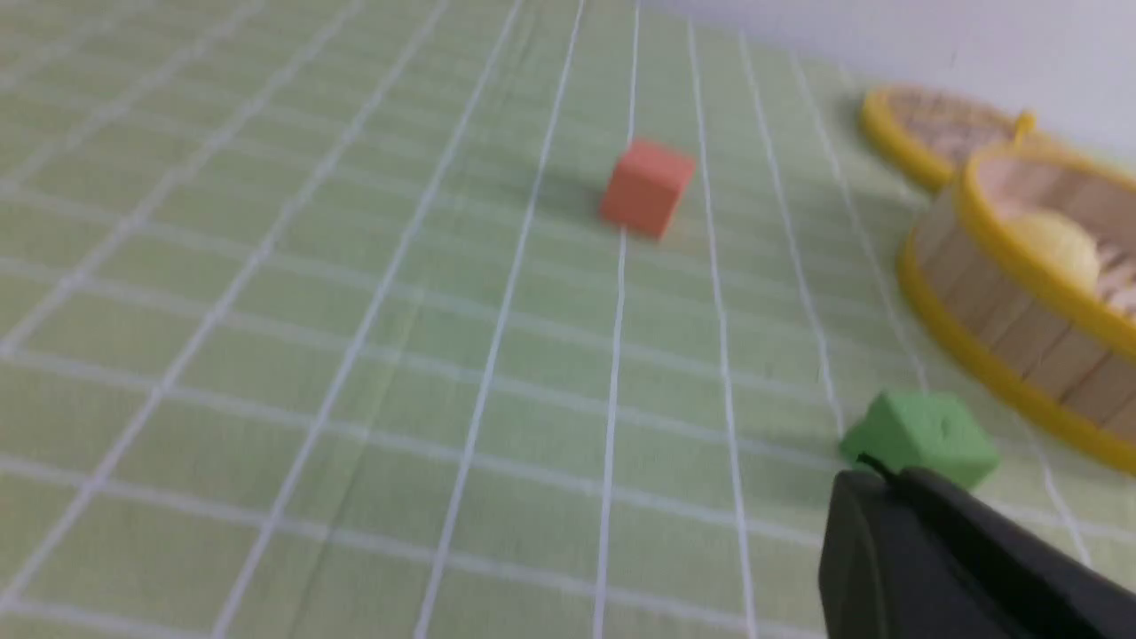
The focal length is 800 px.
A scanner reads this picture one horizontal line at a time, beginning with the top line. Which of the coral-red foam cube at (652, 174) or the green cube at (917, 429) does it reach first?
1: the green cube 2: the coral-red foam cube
2
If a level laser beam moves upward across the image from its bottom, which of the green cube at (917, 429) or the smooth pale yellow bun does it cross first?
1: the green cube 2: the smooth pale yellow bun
1
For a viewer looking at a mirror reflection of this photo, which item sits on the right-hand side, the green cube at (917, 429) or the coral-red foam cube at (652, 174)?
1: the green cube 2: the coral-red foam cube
2
